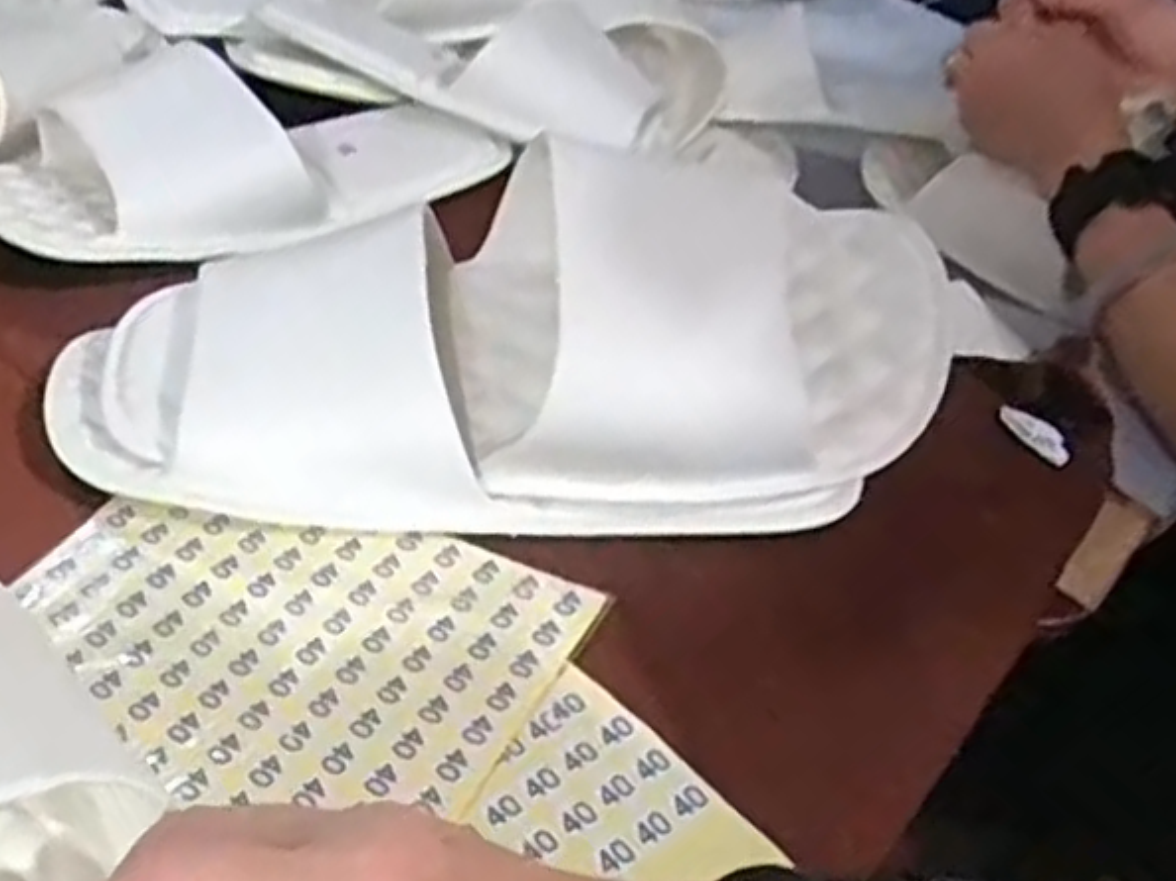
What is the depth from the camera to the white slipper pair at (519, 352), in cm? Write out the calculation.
Edges: (52, 363), (952, 363)
Real size across the view ≈ 29.7 cm
Size in the image = 952 − 52 = 900 px
Focal length ≈ 1220 px
Depth = focal length × real size / size in the image = 1220 × 29.7 / 900 = 40.3 cm
